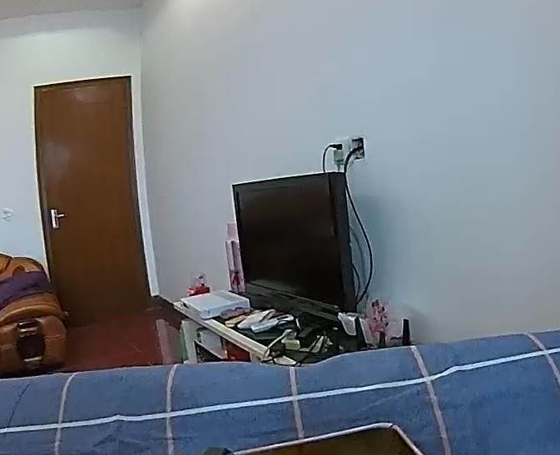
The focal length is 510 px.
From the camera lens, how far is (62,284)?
13.363 ft

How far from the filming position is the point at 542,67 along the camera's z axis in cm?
104.6

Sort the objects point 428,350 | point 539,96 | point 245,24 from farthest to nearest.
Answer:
1. point 245,24
2. point 539,96
3. point 428,350

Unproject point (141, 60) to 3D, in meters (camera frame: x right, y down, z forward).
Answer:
(-1.300, -1.531, 4.386)

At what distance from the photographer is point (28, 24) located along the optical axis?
3938 millimetres

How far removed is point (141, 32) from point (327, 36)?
3155 mm

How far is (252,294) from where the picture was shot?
2181 millimetres

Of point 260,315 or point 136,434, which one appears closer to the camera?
point 136,434

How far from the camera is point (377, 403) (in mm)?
312

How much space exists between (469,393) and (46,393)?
0.317 metres

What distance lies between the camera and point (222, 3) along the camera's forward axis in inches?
105.97

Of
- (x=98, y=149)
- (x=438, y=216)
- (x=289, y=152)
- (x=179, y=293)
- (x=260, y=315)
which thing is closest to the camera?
(x=438, y=216)

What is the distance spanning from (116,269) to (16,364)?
1532 mm

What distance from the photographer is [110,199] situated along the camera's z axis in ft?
14.085

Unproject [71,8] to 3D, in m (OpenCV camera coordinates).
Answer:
(-1.950, -2.000, 4.061)

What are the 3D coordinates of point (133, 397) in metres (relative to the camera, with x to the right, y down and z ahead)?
(-0.109, 0.115, 0.343)

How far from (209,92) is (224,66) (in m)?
0.255

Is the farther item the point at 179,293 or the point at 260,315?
the point at 179,293

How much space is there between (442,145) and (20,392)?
1247mm

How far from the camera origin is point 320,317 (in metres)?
1.647

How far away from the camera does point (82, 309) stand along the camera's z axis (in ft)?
13.603

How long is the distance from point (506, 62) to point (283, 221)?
0.993m

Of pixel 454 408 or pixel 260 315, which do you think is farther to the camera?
pixel 260 315
